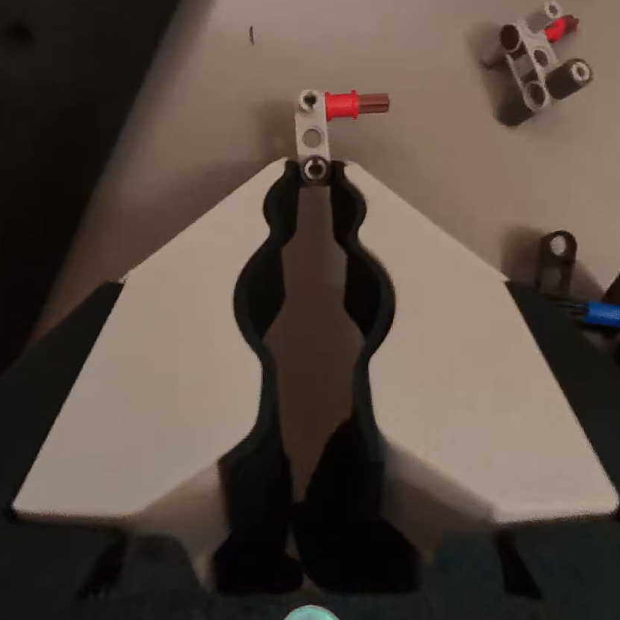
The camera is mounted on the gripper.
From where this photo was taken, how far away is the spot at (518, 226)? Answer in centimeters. Around 16.0 cm.
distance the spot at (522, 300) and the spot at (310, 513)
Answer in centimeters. The distance is about 10.7 cm.
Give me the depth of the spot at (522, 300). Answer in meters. The spot at (522, 300) sits about 0.092 m away.
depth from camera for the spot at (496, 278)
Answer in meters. Depth: 0.095 m.
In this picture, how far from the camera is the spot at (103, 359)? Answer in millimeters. Close to 84 mm.
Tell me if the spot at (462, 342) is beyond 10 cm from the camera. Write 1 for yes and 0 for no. 0
